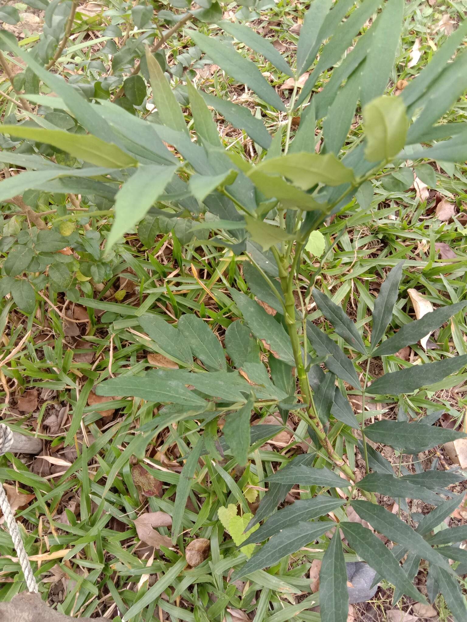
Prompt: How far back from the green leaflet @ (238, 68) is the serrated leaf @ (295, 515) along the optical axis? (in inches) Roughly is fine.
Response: 4 in, approximately.

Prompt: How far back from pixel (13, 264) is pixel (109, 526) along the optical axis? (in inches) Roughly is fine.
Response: 4 in, approximately.

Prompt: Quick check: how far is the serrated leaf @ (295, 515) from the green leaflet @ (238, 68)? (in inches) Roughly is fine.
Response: Somewhere around 13 in.

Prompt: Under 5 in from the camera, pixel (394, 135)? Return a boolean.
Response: False

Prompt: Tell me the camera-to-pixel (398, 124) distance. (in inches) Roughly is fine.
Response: Close to 9 in.

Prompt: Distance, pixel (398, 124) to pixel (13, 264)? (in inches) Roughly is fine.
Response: I'd say 16 in.

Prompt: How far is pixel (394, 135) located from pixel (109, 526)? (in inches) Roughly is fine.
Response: I'd say 21 in.

